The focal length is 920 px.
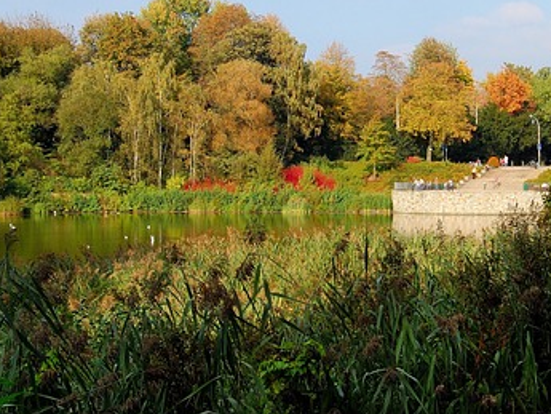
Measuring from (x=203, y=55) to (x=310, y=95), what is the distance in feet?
24.3

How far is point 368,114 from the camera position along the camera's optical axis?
55.7m

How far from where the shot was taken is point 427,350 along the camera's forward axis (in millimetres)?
4692

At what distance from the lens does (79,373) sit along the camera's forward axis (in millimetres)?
4144

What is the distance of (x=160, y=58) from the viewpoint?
40.8 m

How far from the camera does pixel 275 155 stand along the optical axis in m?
42.3

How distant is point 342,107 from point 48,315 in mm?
46618

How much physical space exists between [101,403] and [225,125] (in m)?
38.0

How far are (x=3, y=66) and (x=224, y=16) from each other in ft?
47.1

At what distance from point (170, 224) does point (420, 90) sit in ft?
75.6

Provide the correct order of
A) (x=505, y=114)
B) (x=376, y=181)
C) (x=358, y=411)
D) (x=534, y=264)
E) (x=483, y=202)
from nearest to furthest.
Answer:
(x=358, y=411) → (x=534, y=264) → (x=483, y=202) → (x=376, y=181) → (x=505, y=114)

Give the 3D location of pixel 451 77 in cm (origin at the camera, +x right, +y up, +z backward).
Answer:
(1037, 764, -5350)

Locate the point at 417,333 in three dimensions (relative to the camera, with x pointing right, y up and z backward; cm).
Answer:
(76, -67, -486)

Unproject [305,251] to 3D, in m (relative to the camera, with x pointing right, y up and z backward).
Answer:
(0.39, -0.57, -11.63)

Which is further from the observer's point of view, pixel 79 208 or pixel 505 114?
pixel 505 114

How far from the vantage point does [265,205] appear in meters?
38.0

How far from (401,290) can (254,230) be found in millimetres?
1884

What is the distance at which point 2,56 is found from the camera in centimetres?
4832

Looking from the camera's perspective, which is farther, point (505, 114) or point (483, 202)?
point (505, 114)

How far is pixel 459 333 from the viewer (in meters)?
4.64

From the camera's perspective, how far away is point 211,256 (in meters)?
11.3

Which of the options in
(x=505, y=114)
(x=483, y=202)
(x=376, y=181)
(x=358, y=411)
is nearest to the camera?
(x=358, y=411)

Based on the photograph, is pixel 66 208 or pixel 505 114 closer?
pixel 66 208
